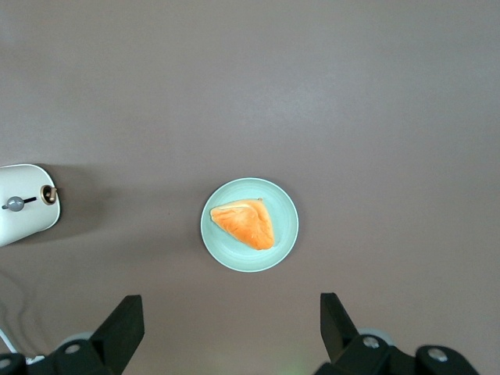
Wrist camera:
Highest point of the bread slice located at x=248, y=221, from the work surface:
3.9 centimeters.
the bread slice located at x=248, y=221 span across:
9.6 centimeters.
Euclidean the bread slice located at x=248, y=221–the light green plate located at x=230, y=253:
9.1 centimeters.
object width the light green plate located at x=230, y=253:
19.8 centimeters.
